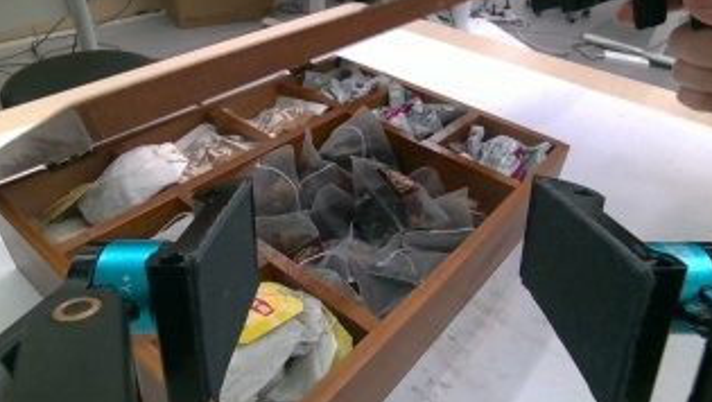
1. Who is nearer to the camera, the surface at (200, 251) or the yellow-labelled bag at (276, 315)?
The surface at (200, 251).
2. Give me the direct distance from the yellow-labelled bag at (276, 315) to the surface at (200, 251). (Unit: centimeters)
11.1 centimeters.
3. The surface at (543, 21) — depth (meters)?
3.068 meters.
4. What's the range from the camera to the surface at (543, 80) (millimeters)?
524 millimeters.
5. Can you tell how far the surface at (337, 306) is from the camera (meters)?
0.190 meters.
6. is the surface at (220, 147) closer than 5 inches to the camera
Nope.
